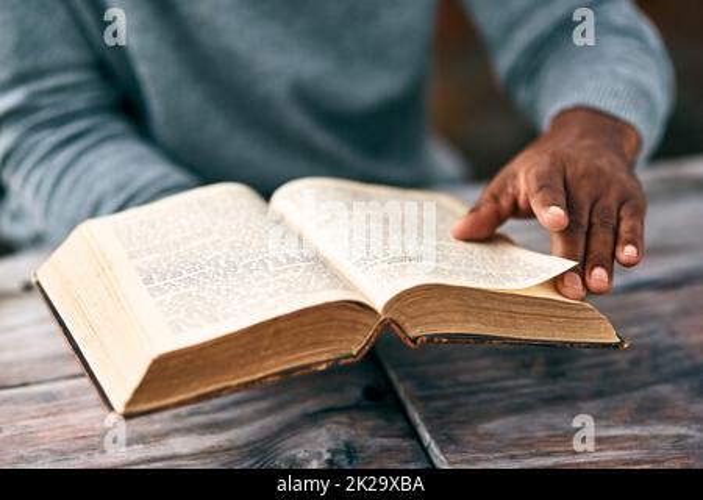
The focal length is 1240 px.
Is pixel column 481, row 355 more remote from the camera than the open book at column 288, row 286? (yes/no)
yes
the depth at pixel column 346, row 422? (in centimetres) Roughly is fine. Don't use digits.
seventy-one centimetres
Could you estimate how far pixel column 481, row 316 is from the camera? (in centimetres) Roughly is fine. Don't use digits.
sixty-eight centimetres
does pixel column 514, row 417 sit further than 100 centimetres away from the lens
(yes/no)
no
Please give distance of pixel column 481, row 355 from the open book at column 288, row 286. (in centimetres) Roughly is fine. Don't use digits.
seventeen centimetres
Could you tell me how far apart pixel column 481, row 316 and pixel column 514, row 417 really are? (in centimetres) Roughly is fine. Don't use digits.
seven centimetres
